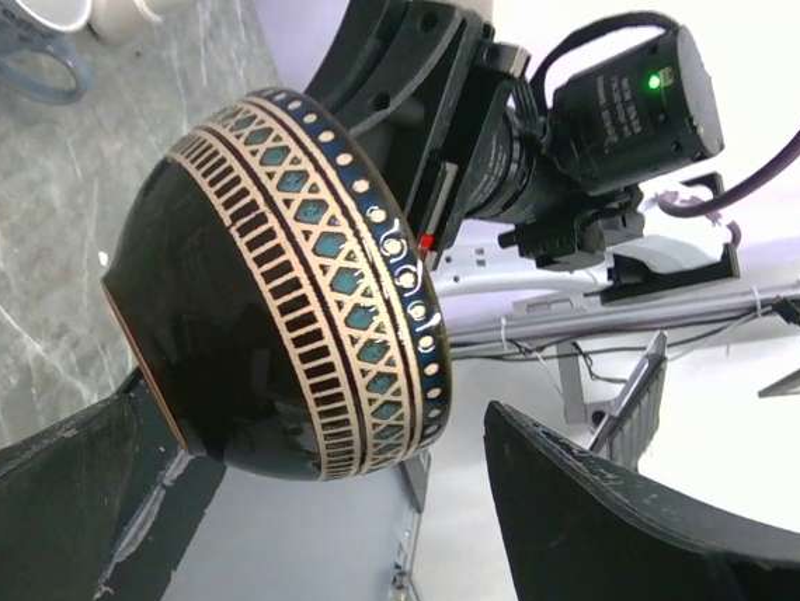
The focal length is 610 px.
> Find the distance between the dark brown bowl at (265,281) and the camera.
Around 12.4 centimetres
> To pick up the dark brown bowl at (265,281), how wide is it across?
Around 6.9 centimetres
